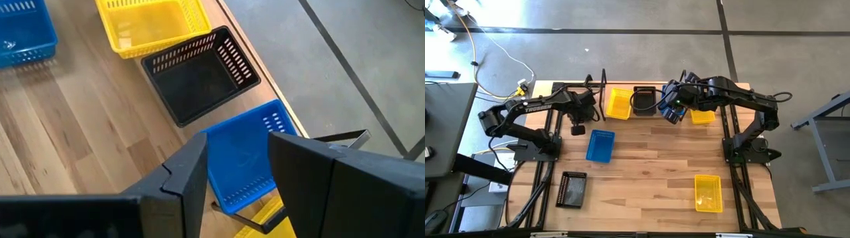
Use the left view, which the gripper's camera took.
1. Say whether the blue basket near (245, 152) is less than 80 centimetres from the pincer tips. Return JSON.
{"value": true}
